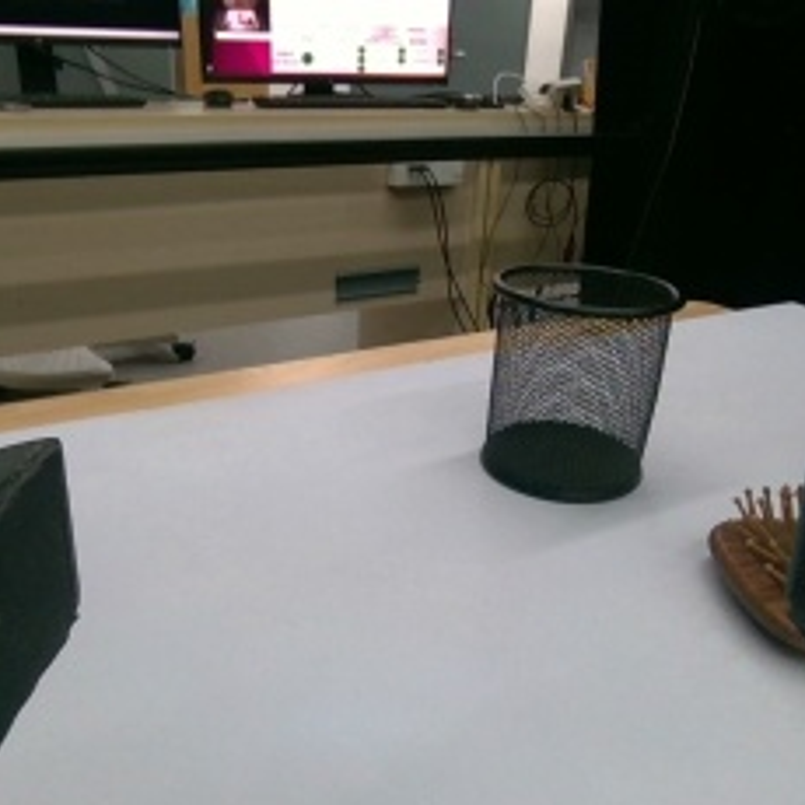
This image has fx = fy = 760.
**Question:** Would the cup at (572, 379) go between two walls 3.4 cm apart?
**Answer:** no

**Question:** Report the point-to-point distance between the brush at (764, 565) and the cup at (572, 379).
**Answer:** 11.0 cm

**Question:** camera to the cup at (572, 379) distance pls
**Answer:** 34.8 cm

